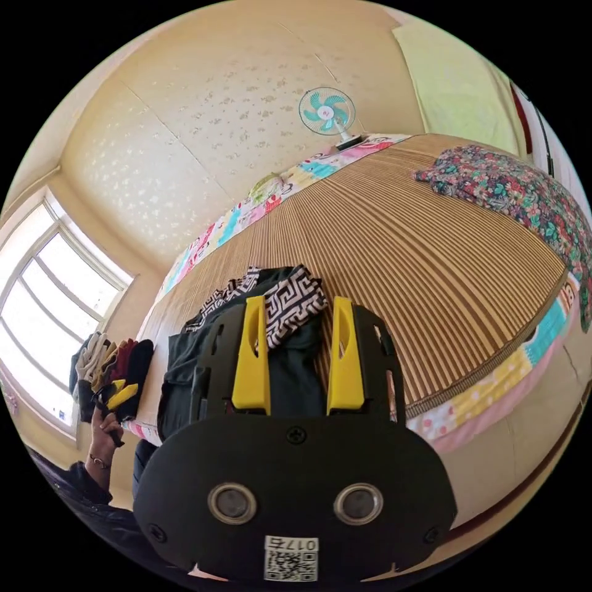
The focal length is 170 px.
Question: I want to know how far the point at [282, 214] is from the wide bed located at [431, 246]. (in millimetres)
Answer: 669 mm.

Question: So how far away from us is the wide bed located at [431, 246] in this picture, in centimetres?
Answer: 27.1 cm.

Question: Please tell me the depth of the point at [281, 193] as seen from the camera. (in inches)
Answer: 40.7 in.

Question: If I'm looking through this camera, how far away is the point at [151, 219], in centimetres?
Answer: 154.3 cm.

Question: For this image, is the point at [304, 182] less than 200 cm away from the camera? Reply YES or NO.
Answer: YES.

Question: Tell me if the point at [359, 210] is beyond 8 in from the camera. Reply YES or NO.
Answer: YES.

